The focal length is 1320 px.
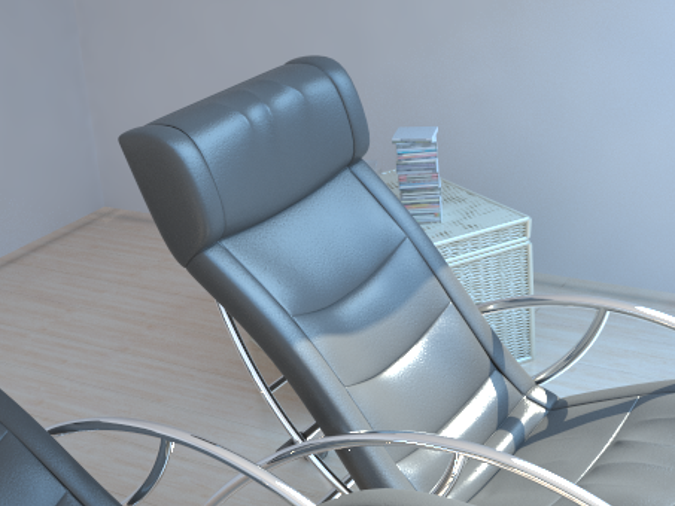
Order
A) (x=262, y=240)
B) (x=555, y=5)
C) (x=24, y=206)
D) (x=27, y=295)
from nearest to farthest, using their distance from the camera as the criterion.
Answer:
(x=262, y=240), (x=555, y=5), (x=27, y=295), (x=24, y=206)

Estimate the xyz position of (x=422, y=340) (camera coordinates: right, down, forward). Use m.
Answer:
(0.21, 0.22, 3.30)

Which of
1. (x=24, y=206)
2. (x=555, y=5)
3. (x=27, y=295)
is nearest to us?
(x=555, y=5)

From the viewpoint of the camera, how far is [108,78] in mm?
5909

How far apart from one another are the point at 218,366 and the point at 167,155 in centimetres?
184

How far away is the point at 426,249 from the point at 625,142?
5.08ft

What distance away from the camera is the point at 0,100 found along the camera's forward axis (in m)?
5.57

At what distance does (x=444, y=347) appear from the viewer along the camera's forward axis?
331 cm

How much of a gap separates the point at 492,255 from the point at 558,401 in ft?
3.18

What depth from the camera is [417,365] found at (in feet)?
10.6

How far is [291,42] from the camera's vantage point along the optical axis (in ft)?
17.4

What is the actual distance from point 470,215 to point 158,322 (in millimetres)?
1344

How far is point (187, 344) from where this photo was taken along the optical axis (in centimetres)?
481

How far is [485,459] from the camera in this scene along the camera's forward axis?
2660 millimetres

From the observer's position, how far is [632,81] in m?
4.59

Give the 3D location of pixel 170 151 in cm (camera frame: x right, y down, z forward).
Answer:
(-37, -22, 287)

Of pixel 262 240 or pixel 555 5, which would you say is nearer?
pixel 262 240

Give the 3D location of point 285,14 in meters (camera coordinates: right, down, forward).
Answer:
(-0.21, -0.96, 5.26)

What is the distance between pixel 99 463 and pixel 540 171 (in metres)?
1.95

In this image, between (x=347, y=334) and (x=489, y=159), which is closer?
(x=347, y=334)

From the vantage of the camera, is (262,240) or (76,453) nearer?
(262,240)

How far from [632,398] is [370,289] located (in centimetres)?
68

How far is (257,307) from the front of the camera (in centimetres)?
293
